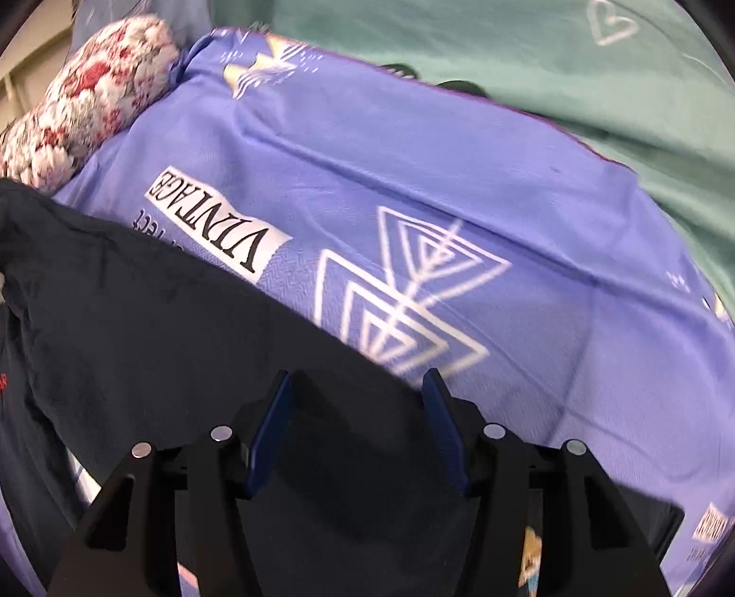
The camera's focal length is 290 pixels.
Checking point 379,497 against the lilac printed sheet near 554,230, the farther from the camera turns out to be the lilac printed sheet near 554,230.
The z-distance from the camera to point 360,239 is 16.1 cm.
Of point 203,173 and point 295,398, nearest the camera position is point 295,398.
